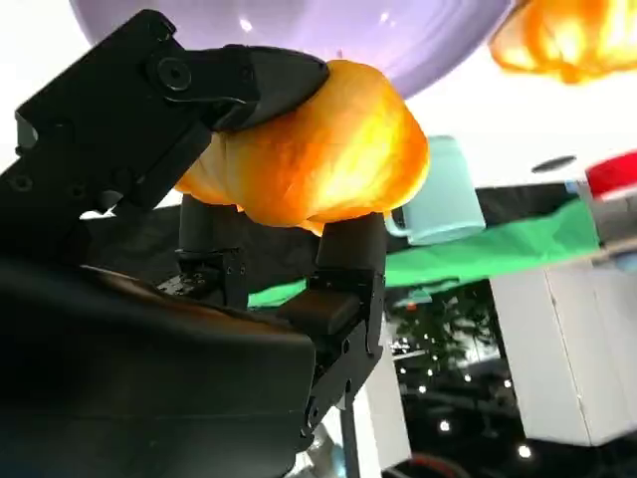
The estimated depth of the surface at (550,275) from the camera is 2.105 m.
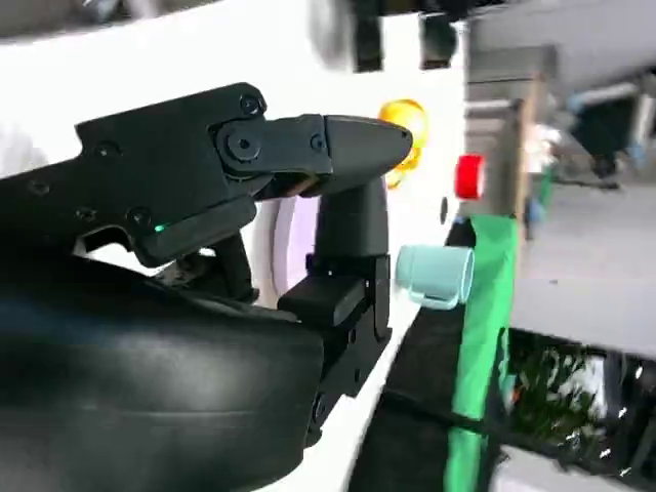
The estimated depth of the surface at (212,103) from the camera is 0.074 m.
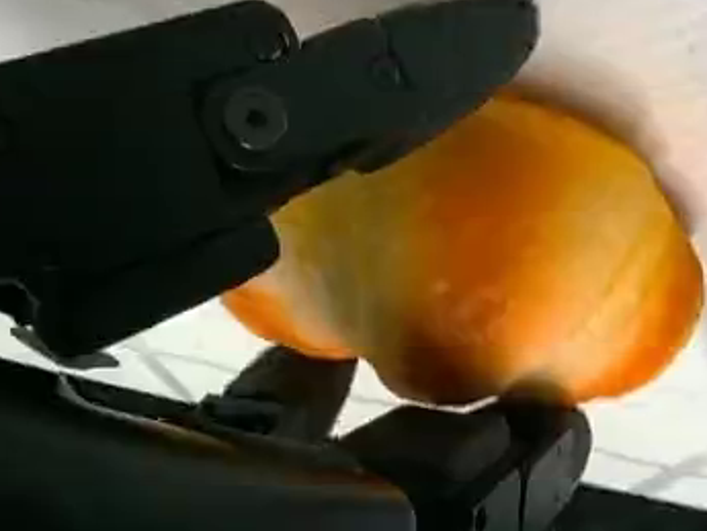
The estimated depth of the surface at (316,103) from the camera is 0.085 m.
